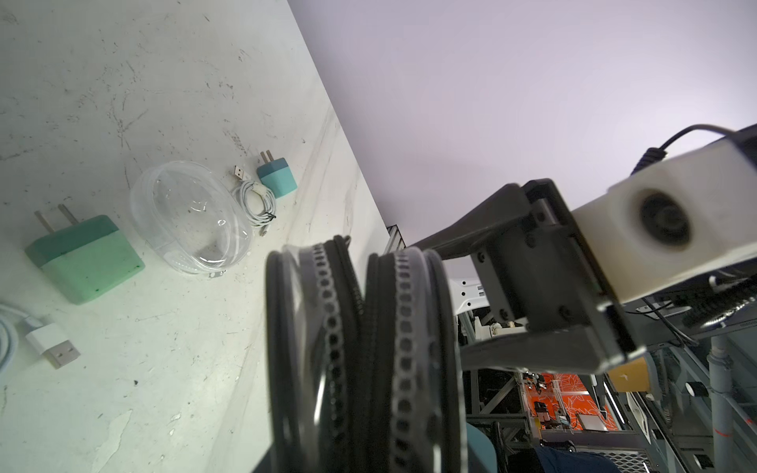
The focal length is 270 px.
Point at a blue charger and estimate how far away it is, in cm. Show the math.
Pixel: (274, 173)
Endpoints: (260, 180), (288, 165)
Size in pixels = sqrt((288 - 260)**2 + (180 - 165)**2) = 32 px
Physical size ~ 4.3 cm
Distance from the camera = focal length * physical size / size in pixels = 270 * 4.3 / 32 = 36.3 cm
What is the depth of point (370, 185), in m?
0.78
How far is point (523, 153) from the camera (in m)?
0.64
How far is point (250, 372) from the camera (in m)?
0.29
